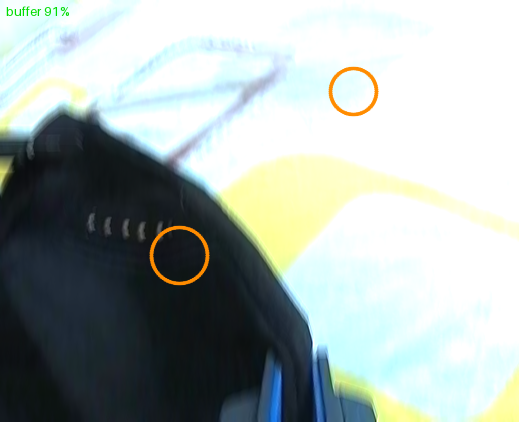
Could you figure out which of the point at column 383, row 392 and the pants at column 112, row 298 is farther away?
The more distant is the pants at column 112, row 298.

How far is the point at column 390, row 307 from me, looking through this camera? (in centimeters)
Estimated at 19.5 cm.

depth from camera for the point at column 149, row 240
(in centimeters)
23.2 cm or so.

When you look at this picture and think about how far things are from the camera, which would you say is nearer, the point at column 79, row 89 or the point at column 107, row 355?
The point at column 107, row 355 is in front.

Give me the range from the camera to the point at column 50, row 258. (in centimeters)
The depth is 25.9 cm.

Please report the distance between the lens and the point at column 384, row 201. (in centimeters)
Maybe 23.7 cm.

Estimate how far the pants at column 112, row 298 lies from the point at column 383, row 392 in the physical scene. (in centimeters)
It comes to 16.2 cm.

